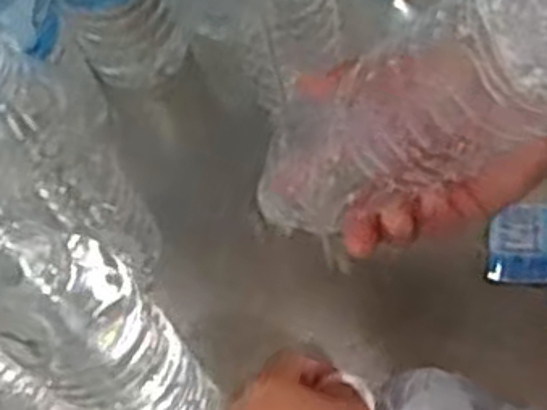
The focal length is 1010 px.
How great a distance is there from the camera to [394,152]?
397mm

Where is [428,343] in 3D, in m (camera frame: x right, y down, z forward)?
(0.087, 0.078, 0.562)

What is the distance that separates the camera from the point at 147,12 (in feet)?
1.91

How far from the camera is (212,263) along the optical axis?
23.04 inches

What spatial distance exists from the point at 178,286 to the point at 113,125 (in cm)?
12.8

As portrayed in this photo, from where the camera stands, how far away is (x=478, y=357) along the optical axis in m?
0.55

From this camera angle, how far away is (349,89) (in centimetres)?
42.0

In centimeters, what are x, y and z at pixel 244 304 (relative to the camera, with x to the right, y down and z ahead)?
(-1.6, 5.7, 57.9)

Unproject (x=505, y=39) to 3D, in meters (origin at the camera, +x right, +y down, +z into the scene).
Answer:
(0.078, -0.055, 0.336)

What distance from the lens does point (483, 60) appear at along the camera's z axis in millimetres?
343

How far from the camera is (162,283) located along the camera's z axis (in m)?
0.59

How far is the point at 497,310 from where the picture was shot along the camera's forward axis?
562 mm

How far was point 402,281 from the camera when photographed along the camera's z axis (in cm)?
57.4
